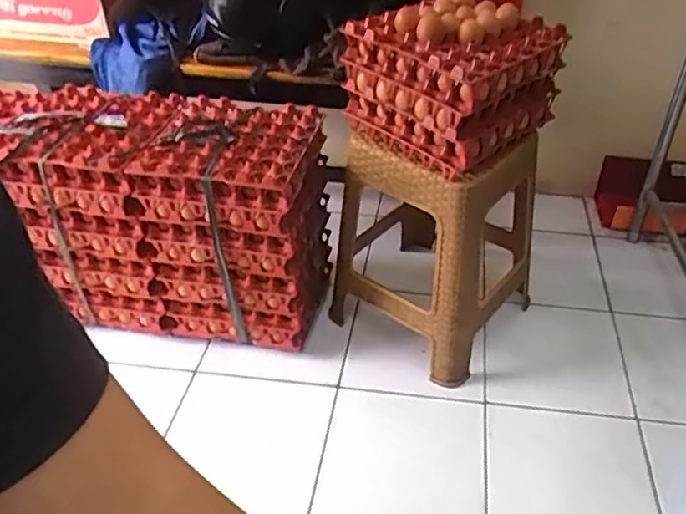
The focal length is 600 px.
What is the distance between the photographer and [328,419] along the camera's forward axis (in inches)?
49.89

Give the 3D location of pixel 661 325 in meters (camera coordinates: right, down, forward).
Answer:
(0.758, 0.163, 1.364)

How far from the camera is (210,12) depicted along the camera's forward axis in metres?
1.43

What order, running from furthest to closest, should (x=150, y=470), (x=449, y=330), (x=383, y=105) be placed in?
(x=449, y=330), (x=383, y=105), (x=150, y=470)

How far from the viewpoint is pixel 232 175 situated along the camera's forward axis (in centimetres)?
107.9

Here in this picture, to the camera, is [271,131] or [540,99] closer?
[540,99]

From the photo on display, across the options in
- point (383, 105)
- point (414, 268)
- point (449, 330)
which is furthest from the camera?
point (414, 268)

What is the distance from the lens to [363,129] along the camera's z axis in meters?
1.13

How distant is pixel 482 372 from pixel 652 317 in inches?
18.56

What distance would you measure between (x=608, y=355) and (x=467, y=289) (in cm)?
41.9

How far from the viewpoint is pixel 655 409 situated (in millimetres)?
1178

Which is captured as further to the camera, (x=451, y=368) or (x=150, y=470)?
(x=451, y=368)

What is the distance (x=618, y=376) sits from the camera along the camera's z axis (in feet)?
4.13

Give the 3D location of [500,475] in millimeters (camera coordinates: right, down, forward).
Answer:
(305, 422, 1140)

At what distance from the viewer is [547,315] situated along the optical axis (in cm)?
142.8

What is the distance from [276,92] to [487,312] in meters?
0.72

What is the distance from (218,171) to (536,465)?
81.4 centimetres

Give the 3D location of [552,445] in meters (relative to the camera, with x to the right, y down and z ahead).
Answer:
(0.415, 0.371, 1.153)

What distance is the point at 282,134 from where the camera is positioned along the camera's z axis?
3.970ft

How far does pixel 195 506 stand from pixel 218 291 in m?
1.02

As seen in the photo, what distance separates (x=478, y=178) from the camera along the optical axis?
99.9cm

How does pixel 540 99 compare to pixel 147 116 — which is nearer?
pixel 540 99

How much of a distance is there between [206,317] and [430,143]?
0.64 metres
